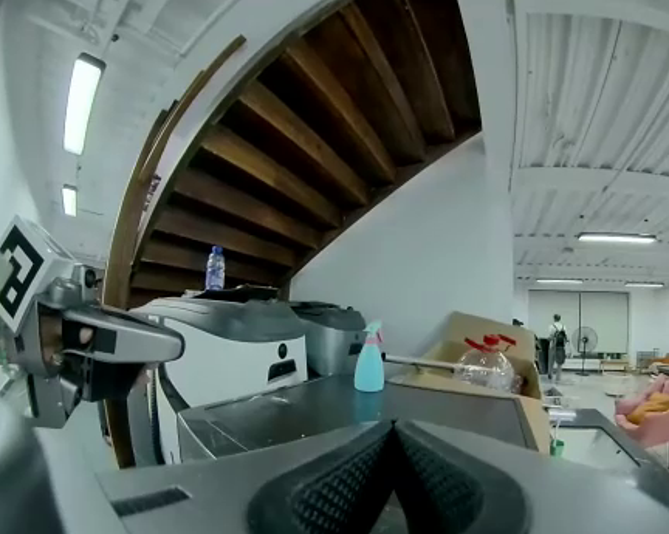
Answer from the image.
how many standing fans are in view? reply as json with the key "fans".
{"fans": 1}
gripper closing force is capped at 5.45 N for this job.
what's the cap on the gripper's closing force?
the closing force is capped at 5.45 N.
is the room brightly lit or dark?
brightly lit
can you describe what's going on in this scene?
it's a bright indoor space with white walls and a curved wooden staircase overhead. a spray bottle stands on a dark grey surface, with white and grey machines behind it and an open cardboard box nearby. part of a robot arm or gripper with a black and white marker shows on the left, and a fan stands in the background.
which is nearer, the surface at (324, 201) or the surface at (485, 345)
The surface at (485, 345) is closer.
Which sits further from the lens, the surface at (277, 432) or the blue spray bottle located at (367, 359)?
That's the blue spray bottle located at (367, 359).
Quick one: how much further out is the surface at (217, 229) than the surface at (522, 336)? In m, please.
About 0.54 m further away.
I'd like the distance from the camera to the surface at (341, 183). In m, please.
About 1.64 m from the camera.
